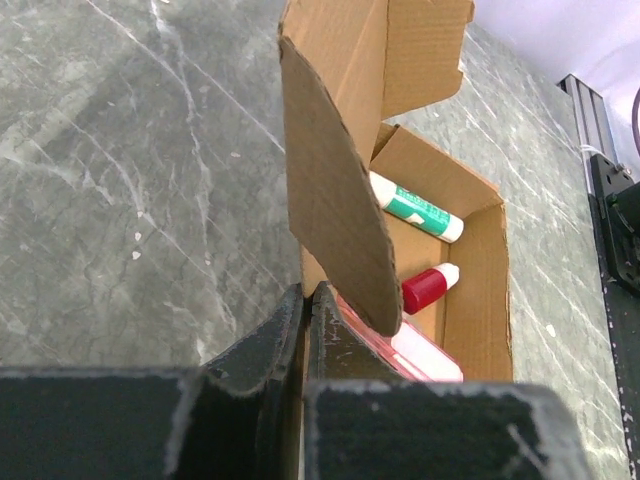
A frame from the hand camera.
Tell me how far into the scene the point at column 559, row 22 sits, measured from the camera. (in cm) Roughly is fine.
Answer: 60cm
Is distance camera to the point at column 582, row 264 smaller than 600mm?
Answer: yes
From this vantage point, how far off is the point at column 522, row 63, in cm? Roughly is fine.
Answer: 59cm
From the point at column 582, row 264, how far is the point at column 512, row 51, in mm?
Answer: 338mm
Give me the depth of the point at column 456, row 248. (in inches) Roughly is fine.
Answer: 12in
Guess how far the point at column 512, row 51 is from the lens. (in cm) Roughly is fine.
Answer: 59cm
